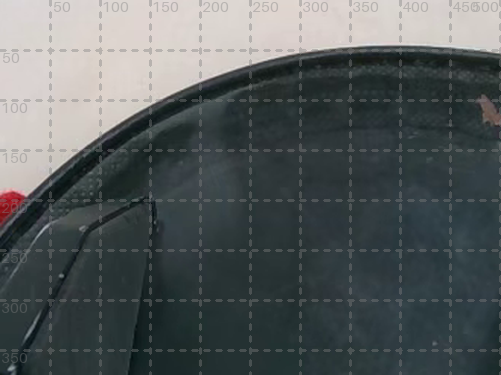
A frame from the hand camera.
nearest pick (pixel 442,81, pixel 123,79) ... pixel 442,81
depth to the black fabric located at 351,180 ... 4 in
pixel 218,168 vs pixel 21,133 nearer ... pixel 218,168
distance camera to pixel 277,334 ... 4 in
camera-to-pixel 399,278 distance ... 4 in
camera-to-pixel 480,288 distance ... 4 in
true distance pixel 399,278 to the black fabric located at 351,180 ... 1 in
